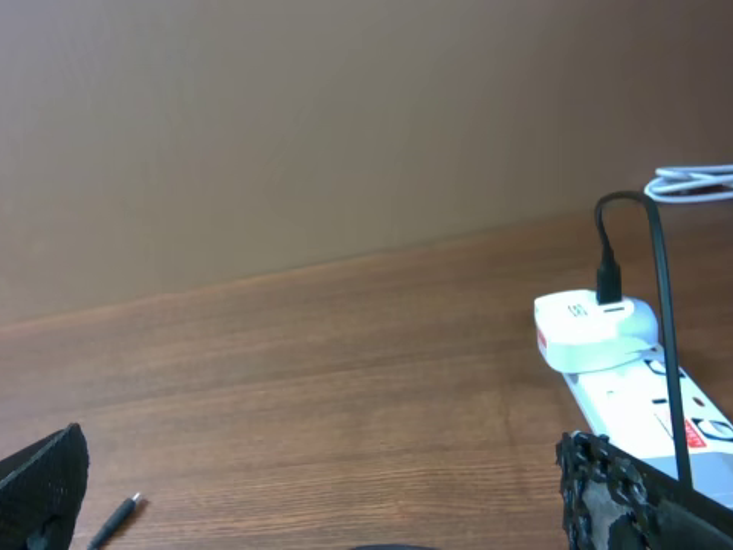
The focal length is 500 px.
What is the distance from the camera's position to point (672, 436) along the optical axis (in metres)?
0.273

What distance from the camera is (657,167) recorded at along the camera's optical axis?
59.8 centimetres

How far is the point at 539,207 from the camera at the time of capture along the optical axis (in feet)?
2.020

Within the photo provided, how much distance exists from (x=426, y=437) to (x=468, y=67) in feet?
1.297

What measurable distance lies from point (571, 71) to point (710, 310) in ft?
0.944

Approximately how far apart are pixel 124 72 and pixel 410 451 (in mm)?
498

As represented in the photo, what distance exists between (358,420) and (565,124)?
0.413m

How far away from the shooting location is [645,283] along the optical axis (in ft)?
1.505

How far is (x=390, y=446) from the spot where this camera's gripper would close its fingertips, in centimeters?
26.3

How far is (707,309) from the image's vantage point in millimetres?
410

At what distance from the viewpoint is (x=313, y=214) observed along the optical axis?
611 mm

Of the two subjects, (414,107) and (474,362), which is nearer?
(474,362)

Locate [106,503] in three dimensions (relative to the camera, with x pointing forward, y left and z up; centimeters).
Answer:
(34.1, 18.8, -16.5)

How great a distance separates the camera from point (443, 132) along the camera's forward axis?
1.878 ft

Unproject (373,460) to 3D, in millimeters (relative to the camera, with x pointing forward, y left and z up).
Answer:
(334, -4, -125)

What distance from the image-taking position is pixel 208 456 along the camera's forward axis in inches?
14.34

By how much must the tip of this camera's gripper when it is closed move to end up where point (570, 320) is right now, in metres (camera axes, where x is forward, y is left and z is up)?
(0.242, -0.141, 0.005)

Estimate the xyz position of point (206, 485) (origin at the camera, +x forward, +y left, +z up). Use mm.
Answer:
(340, 113, -148)

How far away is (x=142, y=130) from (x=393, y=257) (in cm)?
33.4

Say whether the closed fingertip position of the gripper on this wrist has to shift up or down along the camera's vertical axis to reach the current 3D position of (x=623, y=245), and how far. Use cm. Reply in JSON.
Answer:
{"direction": "up", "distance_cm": 6.5}

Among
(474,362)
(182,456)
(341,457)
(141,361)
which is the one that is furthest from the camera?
(141,361)

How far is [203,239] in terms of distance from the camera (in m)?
0.621

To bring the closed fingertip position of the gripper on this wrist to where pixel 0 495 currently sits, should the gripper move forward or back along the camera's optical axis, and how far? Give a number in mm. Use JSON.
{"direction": "back", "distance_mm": 28}

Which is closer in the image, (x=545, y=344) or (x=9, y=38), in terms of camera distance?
(x=545, y=344)

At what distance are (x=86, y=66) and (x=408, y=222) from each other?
412 millimetres

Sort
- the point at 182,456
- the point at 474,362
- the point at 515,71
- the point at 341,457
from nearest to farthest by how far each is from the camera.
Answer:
the point at 341,457 → the point at 182,456 → the point at 474,362 → the point at 515,71

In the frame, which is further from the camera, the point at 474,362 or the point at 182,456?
the point at 474,362
